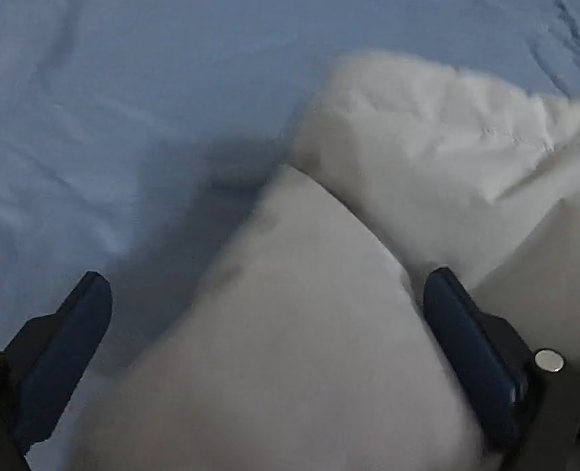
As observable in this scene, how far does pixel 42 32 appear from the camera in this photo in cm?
32.0

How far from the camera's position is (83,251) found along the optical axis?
8.14 inches

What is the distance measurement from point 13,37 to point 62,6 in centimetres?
7.6

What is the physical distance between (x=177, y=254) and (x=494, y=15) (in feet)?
1.770

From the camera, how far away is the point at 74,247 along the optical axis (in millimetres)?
207

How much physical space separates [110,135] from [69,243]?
0.086 meters

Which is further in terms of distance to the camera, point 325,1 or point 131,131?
point 325,1

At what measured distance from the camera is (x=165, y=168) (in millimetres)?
247

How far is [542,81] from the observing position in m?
0.396

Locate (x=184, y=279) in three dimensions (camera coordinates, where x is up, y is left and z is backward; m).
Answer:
(-0.024, 0.054, -0.209)

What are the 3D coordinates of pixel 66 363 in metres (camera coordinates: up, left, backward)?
(-0.032, 0.052, -0.085)

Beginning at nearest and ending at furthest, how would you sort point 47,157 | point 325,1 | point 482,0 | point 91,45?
1. point 47,157
2. point 91,45
3. point 325,1
4. point 482,0

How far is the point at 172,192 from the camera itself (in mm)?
238

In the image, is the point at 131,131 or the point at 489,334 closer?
the point at 489,334

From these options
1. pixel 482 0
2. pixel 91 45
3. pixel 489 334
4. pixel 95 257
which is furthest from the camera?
pixel 482 0

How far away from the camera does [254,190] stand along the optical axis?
241 millimetres

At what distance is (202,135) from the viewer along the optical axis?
0.268m

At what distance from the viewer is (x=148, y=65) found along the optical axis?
0.996 ft

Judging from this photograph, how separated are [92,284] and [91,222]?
13.1 cm

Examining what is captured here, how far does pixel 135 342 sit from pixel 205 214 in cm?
8.5

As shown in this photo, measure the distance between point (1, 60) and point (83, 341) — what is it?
340mm

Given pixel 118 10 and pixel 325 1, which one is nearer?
pixel 118 10

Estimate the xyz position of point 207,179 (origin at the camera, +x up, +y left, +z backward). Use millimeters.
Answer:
(34, 51, -248)
